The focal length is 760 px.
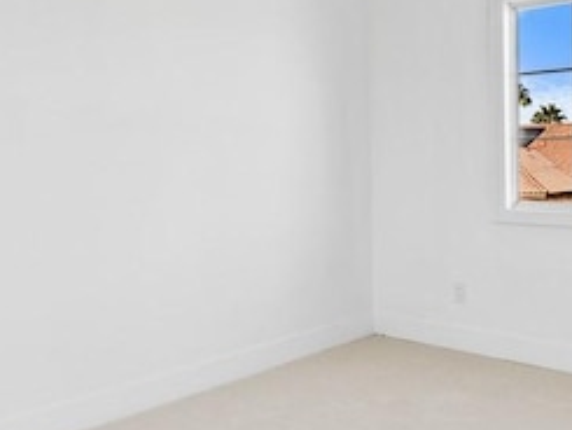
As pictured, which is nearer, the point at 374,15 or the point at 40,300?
the point at 40,300

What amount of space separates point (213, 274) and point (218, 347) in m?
0.35

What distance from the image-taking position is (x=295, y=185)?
4165 mm

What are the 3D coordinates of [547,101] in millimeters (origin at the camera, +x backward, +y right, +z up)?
(-4026, 1455, 630)

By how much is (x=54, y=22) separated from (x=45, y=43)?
10 centimetres

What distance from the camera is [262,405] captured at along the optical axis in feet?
11.3

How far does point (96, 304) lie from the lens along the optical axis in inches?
131

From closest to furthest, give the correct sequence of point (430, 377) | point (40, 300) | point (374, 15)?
point (40, 300)
point (430, 377)
point (374, 15)

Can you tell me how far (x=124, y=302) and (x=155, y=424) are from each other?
1.74ft

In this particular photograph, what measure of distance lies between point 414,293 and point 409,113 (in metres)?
1.06

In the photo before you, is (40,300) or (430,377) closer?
(40,300)

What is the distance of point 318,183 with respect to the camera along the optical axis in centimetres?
429

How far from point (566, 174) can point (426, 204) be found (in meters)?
0.81

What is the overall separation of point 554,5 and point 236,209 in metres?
1.97

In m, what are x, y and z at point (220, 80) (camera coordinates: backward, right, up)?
(-3.75, -0.31, 0.67)

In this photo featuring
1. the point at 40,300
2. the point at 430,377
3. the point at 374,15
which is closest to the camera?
the point at 40,300

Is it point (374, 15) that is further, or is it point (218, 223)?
point (374, 15)

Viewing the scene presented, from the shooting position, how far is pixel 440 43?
4.18 metres

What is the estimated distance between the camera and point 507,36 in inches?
154

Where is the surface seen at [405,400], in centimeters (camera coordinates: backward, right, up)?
(-341, 55, -83)

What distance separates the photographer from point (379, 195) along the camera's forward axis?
4.56 metres

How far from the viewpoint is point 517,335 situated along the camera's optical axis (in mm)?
3933

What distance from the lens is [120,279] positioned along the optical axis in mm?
3399
